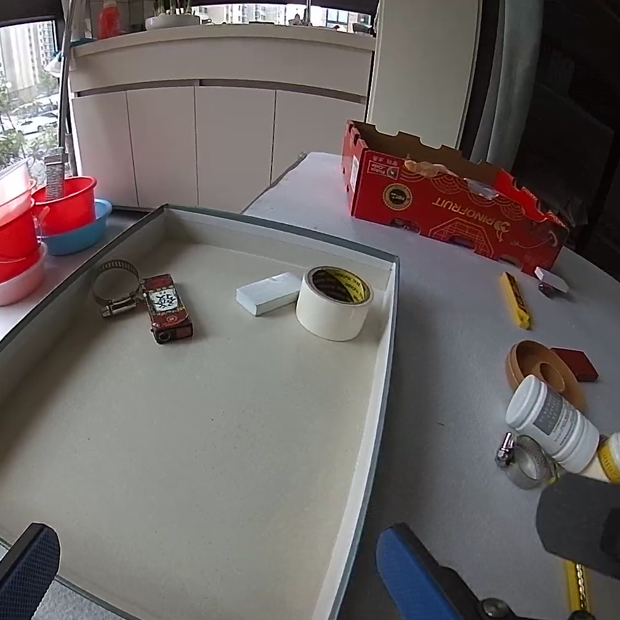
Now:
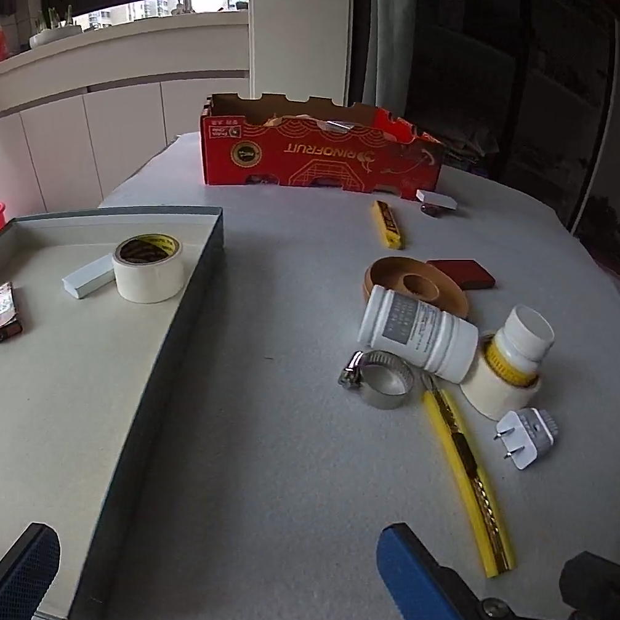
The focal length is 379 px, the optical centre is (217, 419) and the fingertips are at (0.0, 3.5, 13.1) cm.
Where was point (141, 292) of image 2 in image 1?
[327, 328]
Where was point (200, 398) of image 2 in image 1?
[387, 453]
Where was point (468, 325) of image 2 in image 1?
[592, 426]
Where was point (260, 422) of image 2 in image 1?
[437, 487]
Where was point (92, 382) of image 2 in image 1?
[285, 416]
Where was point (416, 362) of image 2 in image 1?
[549, 451]
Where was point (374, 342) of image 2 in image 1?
[523, 427]
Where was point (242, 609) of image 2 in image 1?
out of view
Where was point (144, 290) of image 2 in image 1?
[332, 327]
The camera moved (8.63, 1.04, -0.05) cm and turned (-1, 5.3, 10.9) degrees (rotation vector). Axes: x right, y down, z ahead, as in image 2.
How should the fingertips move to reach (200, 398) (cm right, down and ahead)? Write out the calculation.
In image 1: (387, 453)
Lens distortion: too large to triangulate
Depth by eye ≈ 20.2 cm
Right of the camera = (x - centre x) * depth / focal length = (200 - 217) * 20.2 / 379 = -0.9 cm
Down from the camera = (y - centre y) * depth / focal length = (398 - 419) * 20.2 / 379 = -1.1 cm
Offset = (right, down, depth) - fingertips = (-0.9, -1.1, 20.2) - (0.0, 3.5, 13.1) = (-0.9, -4.6, 7.1) cm
Between the fingers? no
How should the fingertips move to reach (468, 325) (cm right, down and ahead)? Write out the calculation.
In image 1: (592, 426)
Lens distortion: too large to triangulate
Depth by eye ≈ 17.8 cm
Right of the camera ≈ 14.5 cm
Down from the camera ≈ -5.4 cm
Offset = (right, down, depth) - fingertips = (14.5, -5.4, 17.8) - (0.0, 3.5, 13.1) = (14.5, -8.9, 4.7) cm
Between the fingers? no
